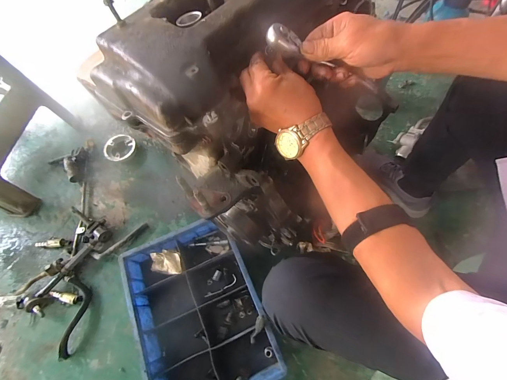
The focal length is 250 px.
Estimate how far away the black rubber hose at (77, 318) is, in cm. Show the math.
Opposite edges: (76, 275), (65, 359)
True span ≈ 25.0 cm
Apparent span = √((76 - 65)² + (359 - 275)²) = 85 px
Distance = focal length × true span / apparent span = 250 × 25.0 / 85 = 73.5 cm
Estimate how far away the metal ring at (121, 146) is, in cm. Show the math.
Opposite edges: (103, 147), (136, 147)
True span ≈ 12.6 cm
Apparent span = 136 - 103 = 33 px
Distance = focal length × true span / apparent span = 250 × 12.6 / 33 = 95.5 cm
